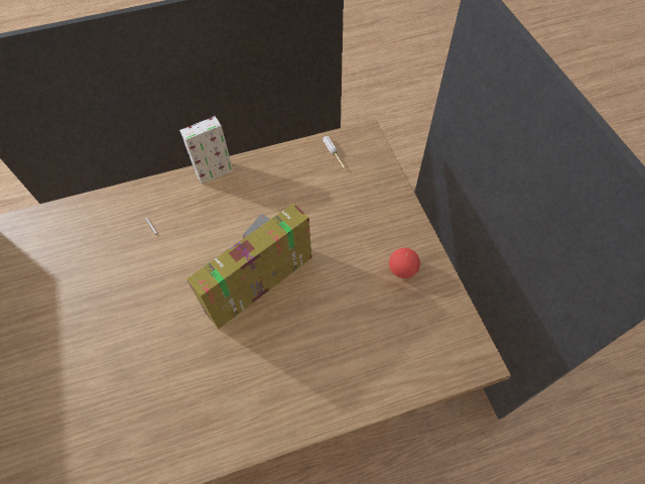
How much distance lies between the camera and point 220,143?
4.252 ft

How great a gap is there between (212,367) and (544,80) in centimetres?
95.1

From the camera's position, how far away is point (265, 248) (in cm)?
105.6

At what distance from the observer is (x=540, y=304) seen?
1282 mm

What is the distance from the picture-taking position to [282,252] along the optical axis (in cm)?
112.2

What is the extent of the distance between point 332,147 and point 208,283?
60.1 centimetres

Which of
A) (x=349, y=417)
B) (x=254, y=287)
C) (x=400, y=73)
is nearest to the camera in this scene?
(x=349, y=417)

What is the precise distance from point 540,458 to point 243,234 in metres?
1.298

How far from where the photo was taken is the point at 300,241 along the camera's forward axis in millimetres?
1148

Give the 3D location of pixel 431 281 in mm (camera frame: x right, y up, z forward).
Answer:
(270, -98, 1215)

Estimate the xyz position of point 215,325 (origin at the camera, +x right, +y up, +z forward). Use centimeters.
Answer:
(-25.3, -19.6, 115.8)

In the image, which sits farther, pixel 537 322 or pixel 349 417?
pixel 537 322

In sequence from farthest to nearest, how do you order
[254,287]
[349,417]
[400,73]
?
[400,73] → [254,287] → [349,417]

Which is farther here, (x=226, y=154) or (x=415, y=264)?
(x=226, y=154)

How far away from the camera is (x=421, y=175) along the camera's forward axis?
182.4 centimetres

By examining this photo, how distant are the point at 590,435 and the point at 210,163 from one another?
5.196 ft

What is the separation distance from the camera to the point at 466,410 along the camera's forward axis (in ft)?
5.837

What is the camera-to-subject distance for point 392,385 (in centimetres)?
108.5

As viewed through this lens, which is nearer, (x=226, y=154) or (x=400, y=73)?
(x=226, y=154)

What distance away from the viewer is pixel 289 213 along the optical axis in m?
1.102

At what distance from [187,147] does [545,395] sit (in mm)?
1516

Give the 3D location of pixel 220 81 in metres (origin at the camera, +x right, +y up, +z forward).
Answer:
(-0.338, 0.530, 1.622)

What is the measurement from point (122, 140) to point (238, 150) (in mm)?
423
